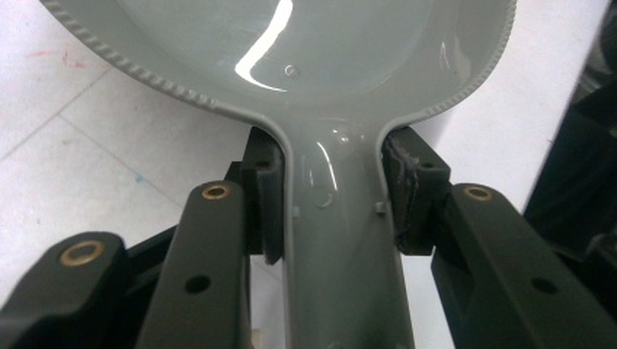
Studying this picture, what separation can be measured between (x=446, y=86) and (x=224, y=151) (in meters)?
0.09

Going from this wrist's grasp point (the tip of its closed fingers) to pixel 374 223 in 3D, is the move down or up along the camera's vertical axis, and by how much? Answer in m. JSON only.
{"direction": "down", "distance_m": 0.018}

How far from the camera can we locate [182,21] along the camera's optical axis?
0.11 metres

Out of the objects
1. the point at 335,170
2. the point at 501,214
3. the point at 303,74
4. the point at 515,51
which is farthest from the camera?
the point at 515,51

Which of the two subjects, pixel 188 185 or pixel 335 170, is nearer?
pixel 335 170

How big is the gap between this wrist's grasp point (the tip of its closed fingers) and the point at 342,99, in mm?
24

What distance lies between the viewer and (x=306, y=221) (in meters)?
0.09

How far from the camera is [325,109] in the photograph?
0.346 ft

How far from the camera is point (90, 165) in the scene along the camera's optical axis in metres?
0.12

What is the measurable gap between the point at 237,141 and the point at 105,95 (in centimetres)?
5.9

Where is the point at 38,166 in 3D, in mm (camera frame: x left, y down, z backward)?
(104, -3, -120)

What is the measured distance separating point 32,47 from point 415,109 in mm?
156

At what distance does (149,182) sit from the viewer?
0.420ft

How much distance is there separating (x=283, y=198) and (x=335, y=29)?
0.250 feet

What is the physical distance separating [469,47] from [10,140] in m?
0.18

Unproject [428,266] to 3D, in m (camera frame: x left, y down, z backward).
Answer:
(-0.055, 0.043, -0.145)

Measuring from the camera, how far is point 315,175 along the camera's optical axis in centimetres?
9.1

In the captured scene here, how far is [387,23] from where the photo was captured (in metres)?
0.13

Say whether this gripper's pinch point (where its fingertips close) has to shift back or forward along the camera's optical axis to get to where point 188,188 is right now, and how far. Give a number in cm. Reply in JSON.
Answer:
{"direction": "forward", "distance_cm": 2.3}

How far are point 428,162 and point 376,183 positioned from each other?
0.02m

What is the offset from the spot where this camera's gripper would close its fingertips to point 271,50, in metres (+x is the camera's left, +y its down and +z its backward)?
(0.018, -0.041, -0.008)

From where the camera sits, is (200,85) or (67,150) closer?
(200,85)

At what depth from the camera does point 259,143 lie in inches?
3.64

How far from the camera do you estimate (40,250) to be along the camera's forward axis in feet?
0.37

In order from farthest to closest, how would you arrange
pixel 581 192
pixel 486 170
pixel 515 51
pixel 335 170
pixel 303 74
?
1. pixel 581 192
2. pixel 515 51
3. pixel 486 170
4. pixel 303 74
5. pixel 335 170

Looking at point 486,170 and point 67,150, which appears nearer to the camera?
point 67,150

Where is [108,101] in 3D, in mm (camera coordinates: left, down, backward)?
(85, -31, -133)
